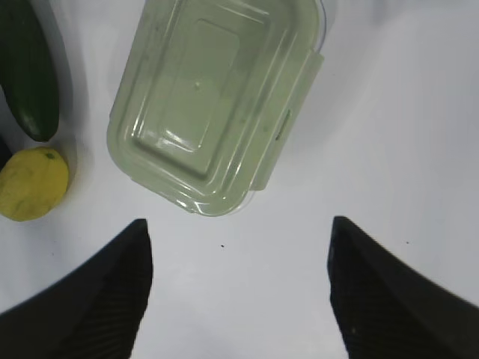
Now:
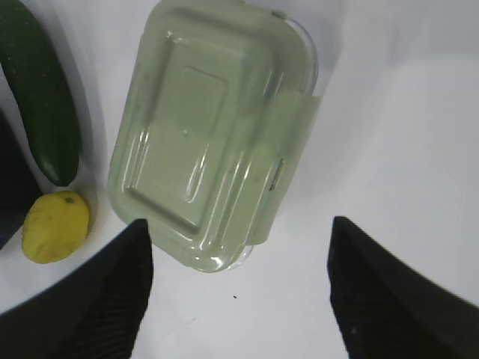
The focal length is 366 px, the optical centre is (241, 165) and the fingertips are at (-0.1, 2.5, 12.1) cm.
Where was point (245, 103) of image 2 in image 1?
[259, 57]
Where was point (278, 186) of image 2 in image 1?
[283, 136]
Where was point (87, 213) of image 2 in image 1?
[66, 170]
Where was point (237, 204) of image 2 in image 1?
[247, 152]
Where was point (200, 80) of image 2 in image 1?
[214, 33]
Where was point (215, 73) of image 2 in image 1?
[230, 27]
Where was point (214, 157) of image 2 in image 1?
[225, 108]
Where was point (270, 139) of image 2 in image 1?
[281, 92]
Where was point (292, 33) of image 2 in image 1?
out of view
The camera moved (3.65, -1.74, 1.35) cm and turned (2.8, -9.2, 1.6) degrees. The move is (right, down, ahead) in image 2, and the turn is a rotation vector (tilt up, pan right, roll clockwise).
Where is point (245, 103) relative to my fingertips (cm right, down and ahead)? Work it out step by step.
In image 1: (259, 57)
Lens distortion: small
Corrected for the turn = (259, 57) rotated by (-2.8, 9.2, -1.6) degrees = (315, 73)
Parallax in x = 315 - 245 = 70 px
Pixels from centre = 315 - 241 = 74 px
Depth = (focal length · move right - pixels from centre · move ahead) / parallax = (366 · 3.65 - 74 · 1.35) / 70 = (1335.9 - 99.9) / 70 = 1236 / 70 = 17.7 cm
Right of the camera = (x - centre x) · depth / focal length = (245 - 241) · 17.7 / 366 = 0.2 cm
Down from the camera = (y - centre y) · depth / focal length = (103 - 165) · 17.7 / 366 = -3.0 cm
Offset = (right, down, depth) - fingertips = (0.2, -3.0, 17.7) - (-0.1, 2.5, 12.1) = (0.3, -5.5, 5.6) cm
Between the fingers? no
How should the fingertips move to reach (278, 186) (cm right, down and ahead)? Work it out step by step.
In image 1: (283, 136)
Lens distortion: small
Corrected for the turn = (283, 136) rotated by (-2.8, 9.2, -1.6) degrees = (343, 151)
Parallax in x = 343 - 278 = 65 px
Pixels from centre = 343 - 241 = 102 px
Depth = (focal length · move right - pixels from centre · move ahead) / parallax = (366 · 3.65 - 102 · 1.35) / 65 = (1335.9 - 137.7) / 65 = 1198.2 / 65 = 18.4 cm
Right of the camera = (x - centre x) · depth / focal length = (278 - 241) · 18.4 / 366 = 1.9 cm
Down from the camera = (y - centre y) · depth / focal length = (186 - 165) · 18.4 / 366 = 1.1 cm
Offset = (right, down, depth) - fingertips = (1.9, 1.1, 18.4) - (-0.1, 2.5, 12.1) = (2.0, -1.4, 6.3) cm
Between the fingers? no
